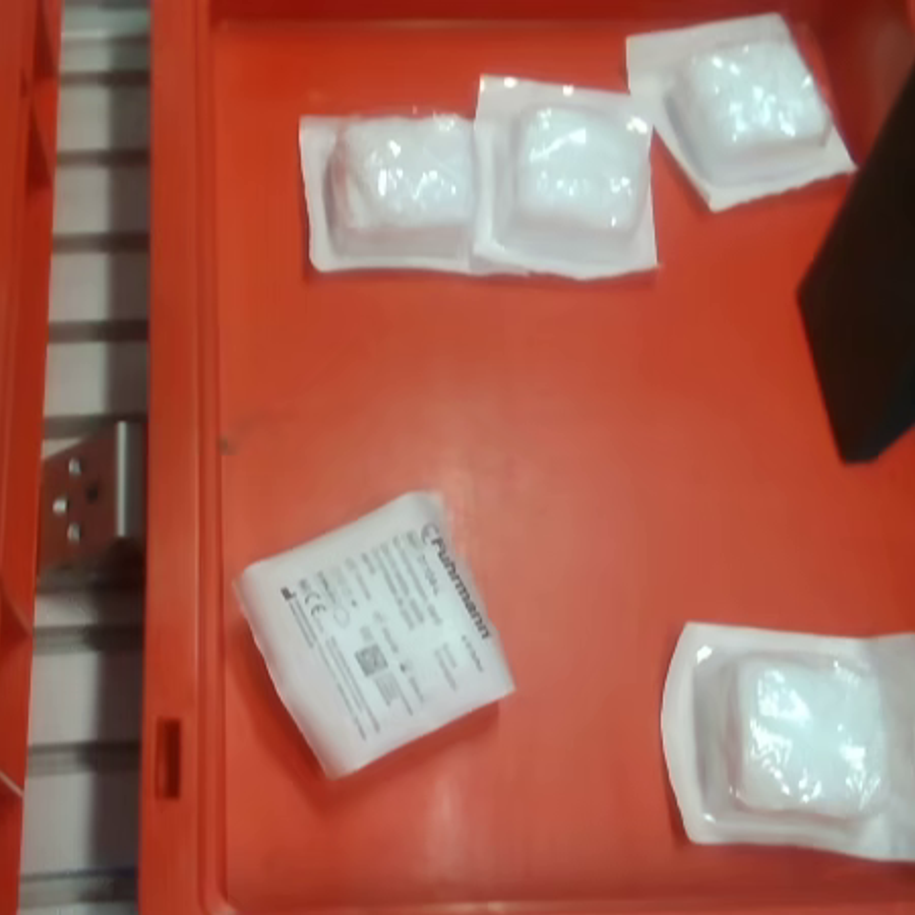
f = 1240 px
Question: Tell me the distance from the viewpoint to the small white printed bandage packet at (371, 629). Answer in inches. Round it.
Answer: 15 inches

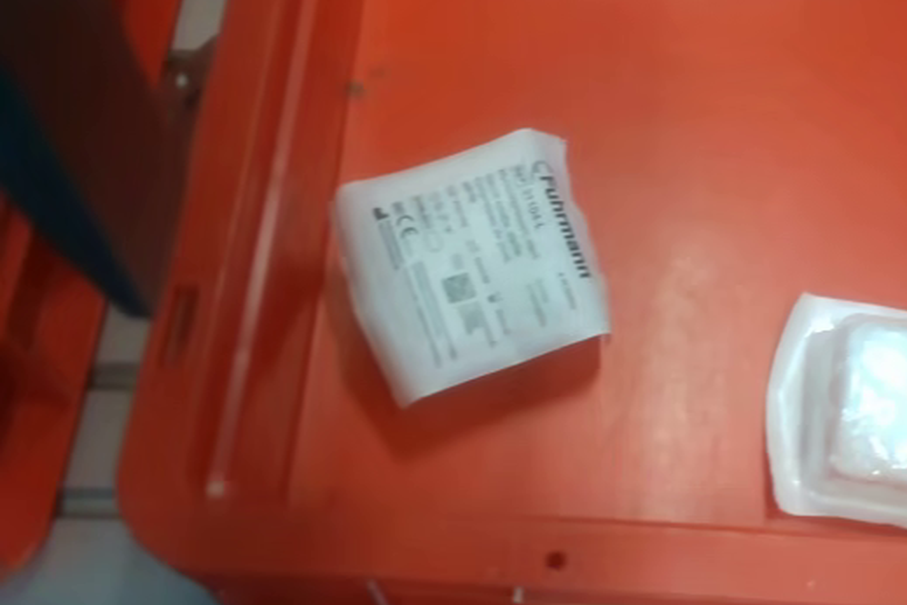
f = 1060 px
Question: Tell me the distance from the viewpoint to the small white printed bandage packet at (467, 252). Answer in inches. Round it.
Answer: 12 inches

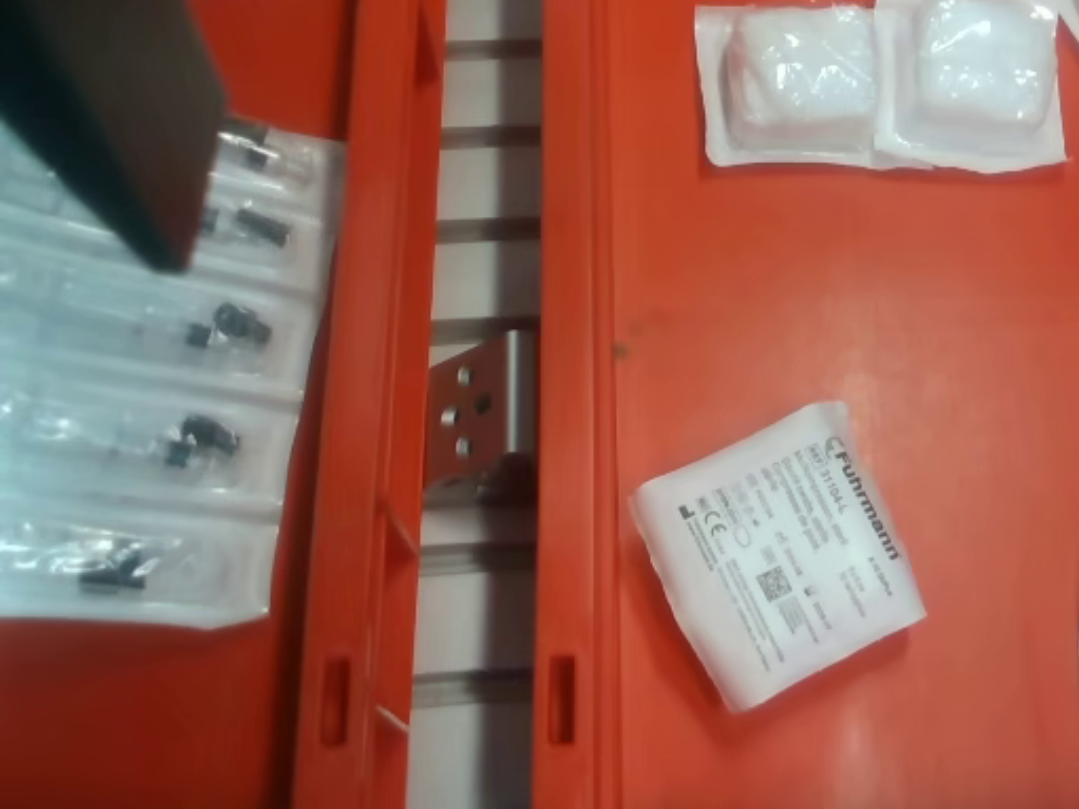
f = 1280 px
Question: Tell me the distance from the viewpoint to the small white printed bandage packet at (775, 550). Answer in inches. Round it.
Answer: 15 inches

